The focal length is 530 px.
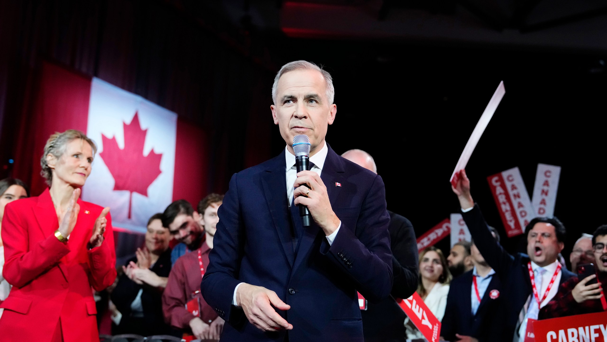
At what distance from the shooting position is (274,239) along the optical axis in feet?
4.48

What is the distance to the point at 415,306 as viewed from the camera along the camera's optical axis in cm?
255

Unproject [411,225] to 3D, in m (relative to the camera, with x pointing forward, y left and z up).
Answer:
(2.71, -0.55, -0.28)

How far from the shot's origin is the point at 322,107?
146 cm

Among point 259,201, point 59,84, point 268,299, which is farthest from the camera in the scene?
point 59,84

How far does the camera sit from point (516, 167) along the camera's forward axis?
7.34 metres

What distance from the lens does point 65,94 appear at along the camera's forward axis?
5180mm

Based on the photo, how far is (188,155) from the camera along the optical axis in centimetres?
705

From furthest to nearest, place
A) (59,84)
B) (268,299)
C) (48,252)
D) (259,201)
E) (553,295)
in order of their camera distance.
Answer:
(59,84) → (553,295) → (48,252) → (259,201) → (268,299)

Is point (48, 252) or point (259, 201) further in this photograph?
point (48, 252)

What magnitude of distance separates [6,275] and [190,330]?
133 cm

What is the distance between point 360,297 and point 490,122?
9761 mm

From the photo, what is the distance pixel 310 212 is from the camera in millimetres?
1252

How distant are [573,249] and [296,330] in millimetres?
4241

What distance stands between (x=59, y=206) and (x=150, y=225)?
6.96 ft

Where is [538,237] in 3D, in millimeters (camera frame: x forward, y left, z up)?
(3652, -1626, -459)

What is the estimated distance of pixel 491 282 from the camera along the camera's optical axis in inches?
149

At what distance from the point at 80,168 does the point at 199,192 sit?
4543 mm

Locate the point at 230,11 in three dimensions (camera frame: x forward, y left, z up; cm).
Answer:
(785, 109, 237)

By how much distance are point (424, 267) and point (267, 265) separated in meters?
4.31

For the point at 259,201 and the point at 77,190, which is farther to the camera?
the point at 77,190

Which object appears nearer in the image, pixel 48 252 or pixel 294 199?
pixel 294 199

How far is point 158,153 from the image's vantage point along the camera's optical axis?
646cm
